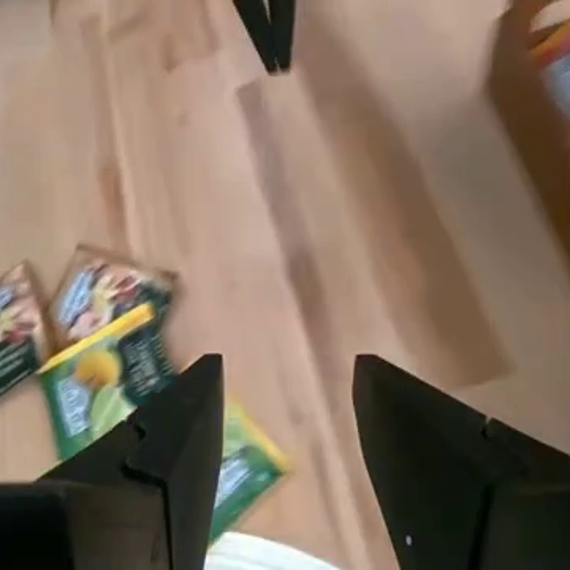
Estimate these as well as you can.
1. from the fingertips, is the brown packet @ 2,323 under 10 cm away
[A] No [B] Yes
A
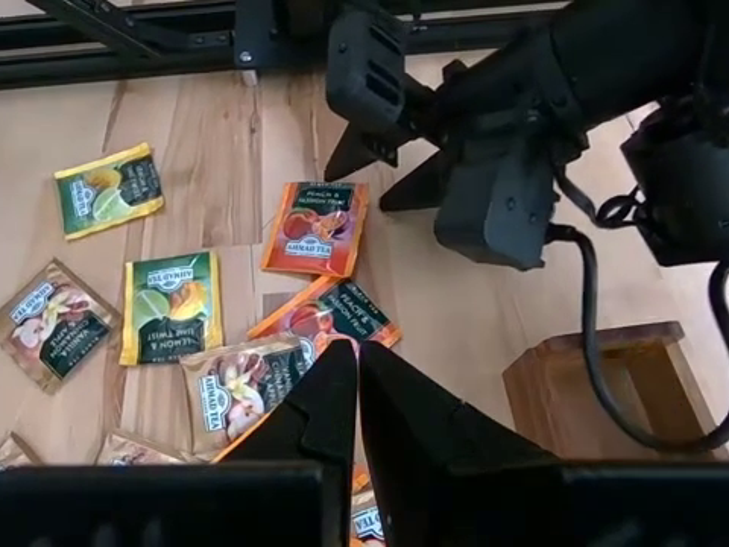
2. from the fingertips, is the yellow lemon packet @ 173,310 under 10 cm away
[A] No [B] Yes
A
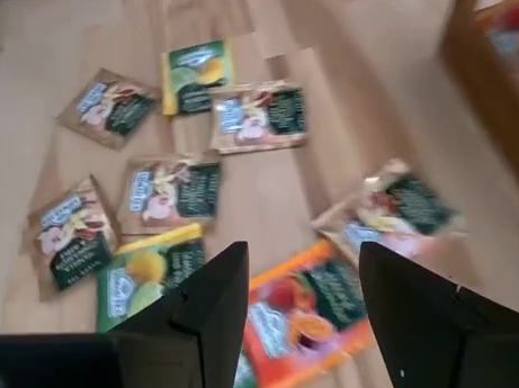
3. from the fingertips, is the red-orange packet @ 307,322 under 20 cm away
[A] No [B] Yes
B
